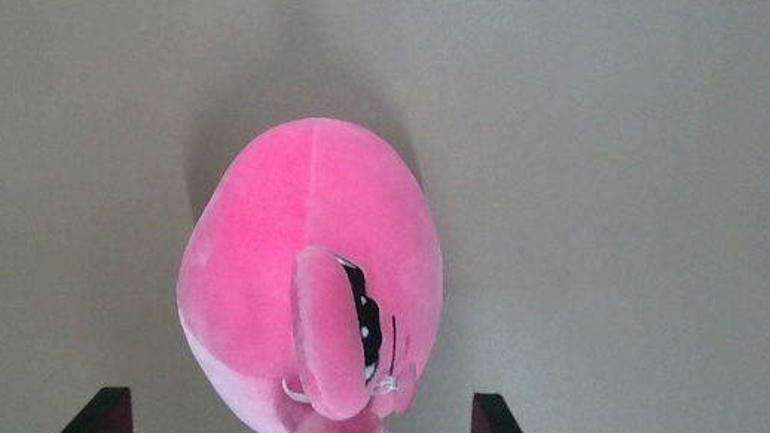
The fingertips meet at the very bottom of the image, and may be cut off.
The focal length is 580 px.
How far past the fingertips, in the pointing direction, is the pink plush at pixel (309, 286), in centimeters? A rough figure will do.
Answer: 5
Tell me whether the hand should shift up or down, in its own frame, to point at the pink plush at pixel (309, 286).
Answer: up
